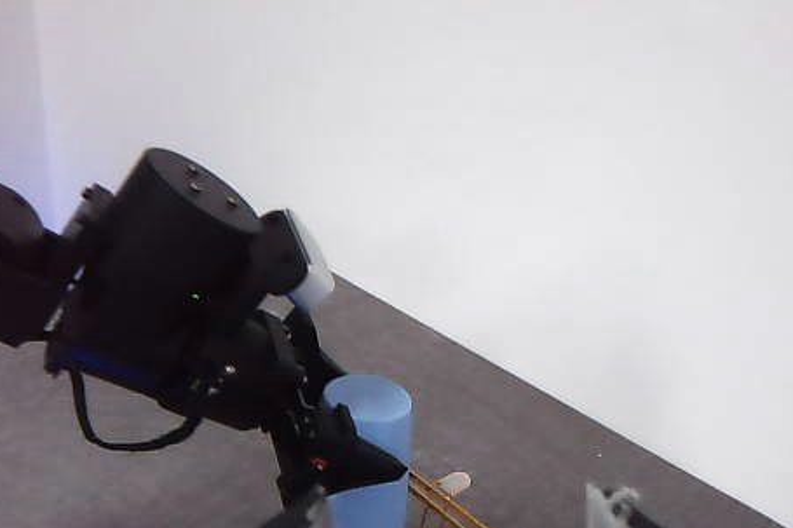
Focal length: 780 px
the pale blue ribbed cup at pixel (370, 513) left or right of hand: Left
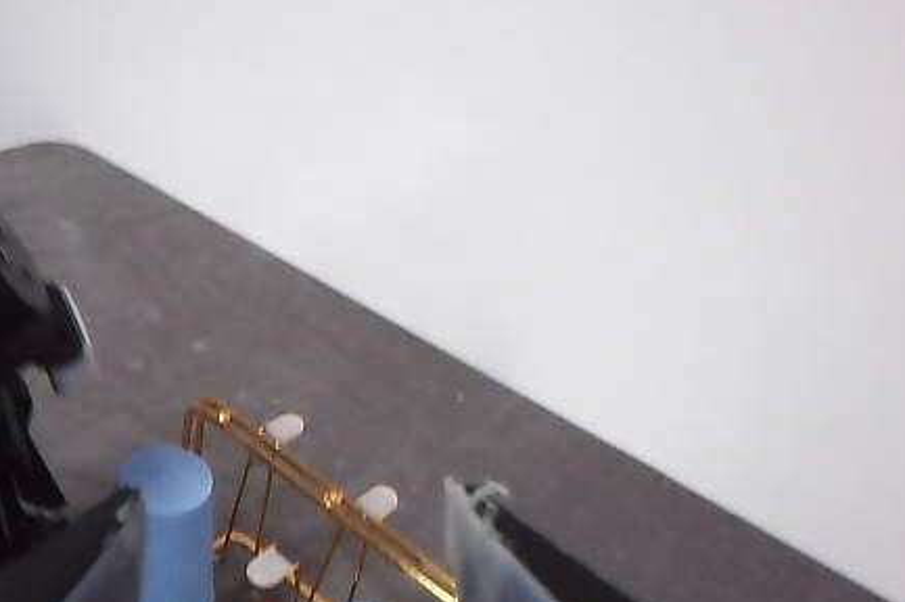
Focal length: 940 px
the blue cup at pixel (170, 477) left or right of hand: Left
